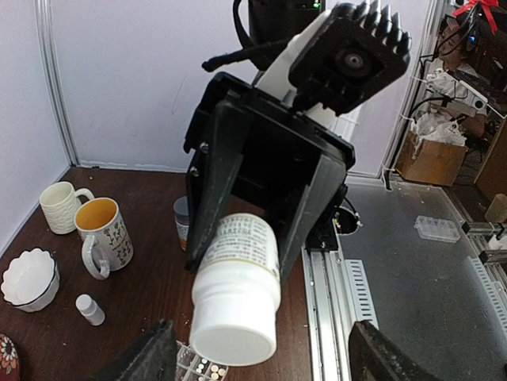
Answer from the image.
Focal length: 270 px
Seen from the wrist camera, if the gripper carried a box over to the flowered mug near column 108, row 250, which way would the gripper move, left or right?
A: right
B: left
B
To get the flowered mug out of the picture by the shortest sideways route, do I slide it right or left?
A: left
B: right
A
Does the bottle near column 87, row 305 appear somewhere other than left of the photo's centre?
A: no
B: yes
A
